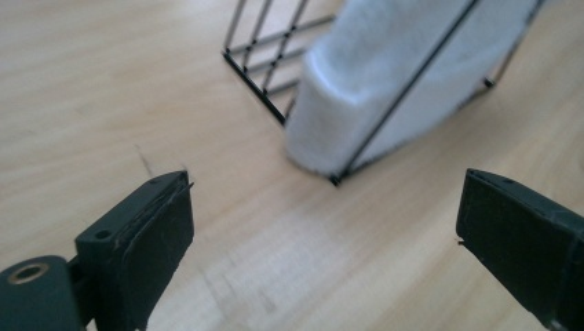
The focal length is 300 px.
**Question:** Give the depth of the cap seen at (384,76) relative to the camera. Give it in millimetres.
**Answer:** about 151 millimetres

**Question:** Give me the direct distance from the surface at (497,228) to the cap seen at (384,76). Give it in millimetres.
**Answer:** about 96 millimetres

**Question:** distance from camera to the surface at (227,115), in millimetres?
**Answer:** about 231 millimetres

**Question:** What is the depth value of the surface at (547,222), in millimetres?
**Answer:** about 65 millimetres

